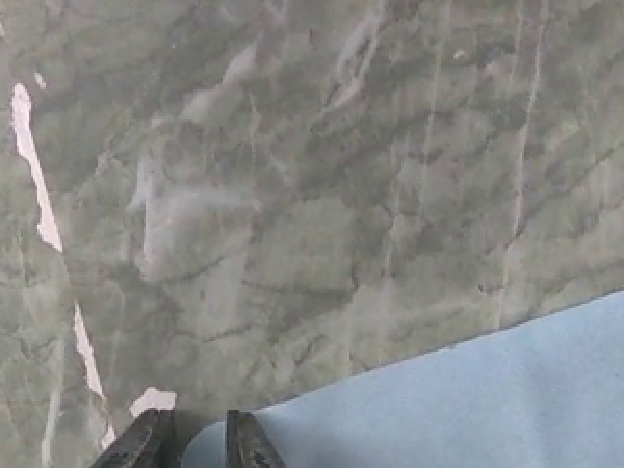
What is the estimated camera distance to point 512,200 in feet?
0.539

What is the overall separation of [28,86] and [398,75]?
0.069 meters

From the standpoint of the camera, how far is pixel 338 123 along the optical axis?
0.159m

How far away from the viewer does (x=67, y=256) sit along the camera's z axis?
0.147 meters

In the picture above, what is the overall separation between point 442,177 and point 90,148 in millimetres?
67

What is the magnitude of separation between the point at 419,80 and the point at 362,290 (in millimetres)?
41

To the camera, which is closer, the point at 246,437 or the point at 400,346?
the point at 246,437

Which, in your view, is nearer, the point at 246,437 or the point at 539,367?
the point at 246,437

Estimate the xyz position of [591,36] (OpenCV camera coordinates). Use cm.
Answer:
(5.4, -3.8, 16.9)

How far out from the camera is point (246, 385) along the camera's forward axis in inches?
5.98

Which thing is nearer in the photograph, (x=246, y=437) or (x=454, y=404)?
(x=246, y=437)

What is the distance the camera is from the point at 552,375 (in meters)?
0.164

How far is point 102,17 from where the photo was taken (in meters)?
0.151

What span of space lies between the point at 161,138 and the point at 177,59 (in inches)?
0.59

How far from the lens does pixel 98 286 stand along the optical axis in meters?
0.148

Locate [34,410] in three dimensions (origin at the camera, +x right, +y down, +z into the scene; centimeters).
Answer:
(-5.1, 3.2, 14.4)

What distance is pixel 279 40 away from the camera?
0.157 metres

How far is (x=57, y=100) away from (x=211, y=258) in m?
0.040

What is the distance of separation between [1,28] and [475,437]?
118 mm

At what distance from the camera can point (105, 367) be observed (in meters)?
0.147

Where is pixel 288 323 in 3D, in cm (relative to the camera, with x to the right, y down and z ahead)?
(-0.5, 1.7, 15.4)
